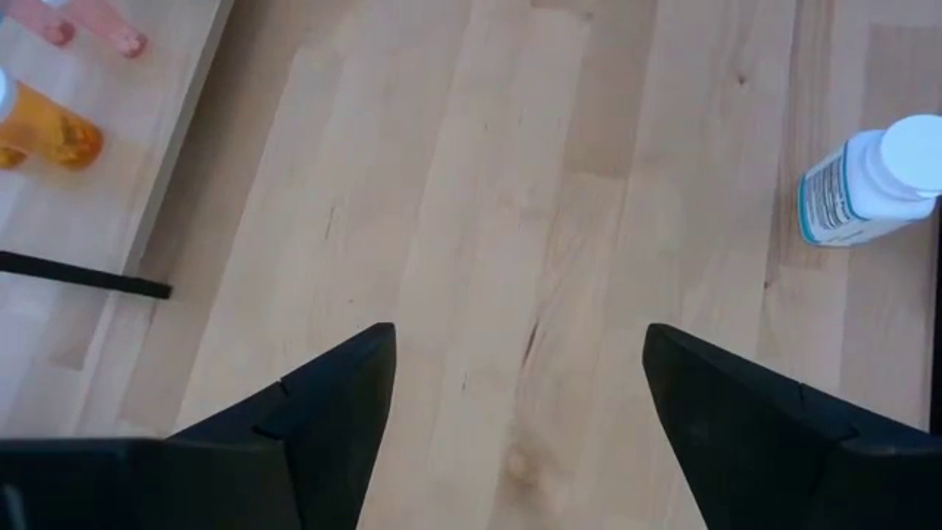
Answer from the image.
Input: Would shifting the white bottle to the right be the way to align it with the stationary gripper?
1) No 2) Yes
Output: 1
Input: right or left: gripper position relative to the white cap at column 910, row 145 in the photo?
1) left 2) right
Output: 1
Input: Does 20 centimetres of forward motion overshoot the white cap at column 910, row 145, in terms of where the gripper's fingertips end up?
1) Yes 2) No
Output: 1
